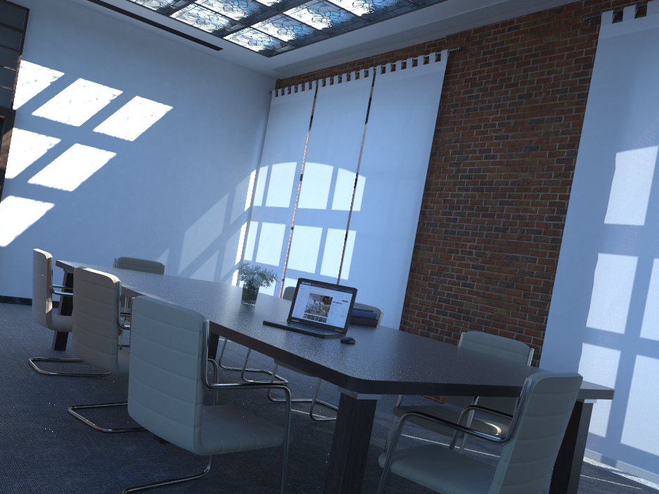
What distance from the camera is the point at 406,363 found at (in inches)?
111

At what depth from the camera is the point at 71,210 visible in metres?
8.46

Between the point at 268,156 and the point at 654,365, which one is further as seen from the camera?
the point at 268,156

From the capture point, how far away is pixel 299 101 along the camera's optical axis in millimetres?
9356

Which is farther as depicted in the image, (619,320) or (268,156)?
(268,156)

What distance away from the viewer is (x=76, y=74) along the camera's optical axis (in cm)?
838

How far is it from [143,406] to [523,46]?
17.3 ft

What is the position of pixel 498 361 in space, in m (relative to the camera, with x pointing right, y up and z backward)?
(1.00, -0.67, -3.65)

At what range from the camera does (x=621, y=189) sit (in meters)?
5.12

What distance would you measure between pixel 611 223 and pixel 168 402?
13.3 feet

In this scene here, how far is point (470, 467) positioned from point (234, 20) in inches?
262

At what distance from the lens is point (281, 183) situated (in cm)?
939

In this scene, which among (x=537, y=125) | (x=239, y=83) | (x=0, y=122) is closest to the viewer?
(x=537, y=125)

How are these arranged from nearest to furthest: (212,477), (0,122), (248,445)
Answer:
(248,445), (212,477), (0,122)

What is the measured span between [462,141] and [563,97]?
1.20m

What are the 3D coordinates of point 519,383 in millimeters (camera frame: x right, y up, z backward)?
(869, -623, -2834)

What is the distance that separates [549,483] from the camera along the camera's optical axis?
13.6ft

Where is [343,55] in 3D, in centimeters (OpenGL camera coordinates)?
(19, 254, -842)

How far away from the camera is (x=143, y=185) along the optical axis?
901 cm

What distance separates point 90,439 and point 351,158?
5.40 meters

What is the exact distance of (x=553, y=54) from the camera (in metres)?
5.98

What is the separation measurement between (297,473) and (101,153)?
6.46m

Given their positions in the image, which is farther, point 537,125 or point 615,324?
point 537,125
